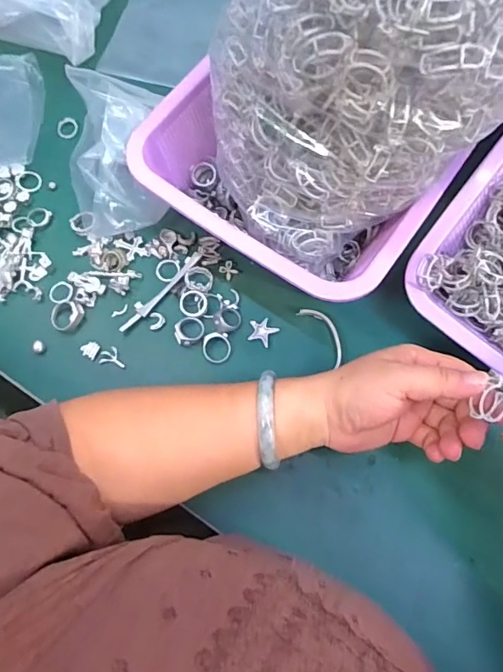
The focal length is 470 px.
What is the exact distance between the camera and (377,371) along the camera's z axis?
11.62 inches

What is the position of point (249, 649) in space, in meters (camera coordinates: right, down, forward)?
(-0.001, 0.142, 0.216)

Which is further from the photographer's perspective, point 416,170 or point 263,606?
point 416,170

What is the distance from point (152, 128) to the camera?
0.37m

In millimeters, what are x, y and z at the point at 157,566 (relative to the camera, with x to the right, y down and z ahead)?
(-50, 123, 252)

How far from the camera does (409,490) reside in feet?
1.20

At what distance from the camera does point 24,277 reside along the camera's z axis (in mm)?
415

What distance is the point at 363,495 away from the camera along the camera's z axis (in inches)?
14.40

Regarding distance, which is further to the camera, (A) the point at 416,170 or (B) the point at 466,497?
(B) the point at 466,497

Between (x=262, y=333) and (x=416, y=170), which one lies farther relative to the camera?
(x=262, y=333)

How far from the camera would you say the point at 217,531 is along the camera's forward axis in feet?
1.15

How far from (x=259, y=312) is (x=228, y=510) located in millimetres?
162

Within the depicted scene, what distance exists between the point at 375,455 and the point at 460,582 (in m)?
0.11

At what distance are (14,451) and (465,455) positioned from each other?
1.041 feet

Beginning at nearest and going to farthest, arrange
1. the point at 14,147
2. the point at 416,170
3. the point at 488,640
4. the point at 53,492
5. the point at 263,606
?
the point at 263,606 < the point at 53,492 < the point at 416,170 < the point at 488,640 < the point at 14,147

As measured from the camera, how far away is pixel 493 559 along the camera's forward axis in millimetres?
353

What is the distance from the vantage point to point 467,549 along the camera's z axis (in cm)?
35.4

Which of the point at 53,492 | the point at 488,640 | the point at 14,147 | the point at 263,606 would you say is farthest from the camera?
the point at 14,147

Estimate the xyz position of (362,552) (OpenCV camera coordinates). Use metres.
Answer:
(0.083, 0.162, 0.355)

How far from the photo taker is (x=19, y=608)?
19.3cm

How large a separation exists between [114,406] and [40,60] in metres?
0.38

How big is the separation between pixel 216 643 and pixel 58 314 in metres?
0.29

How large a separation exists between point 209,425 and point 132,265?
7.04 inches
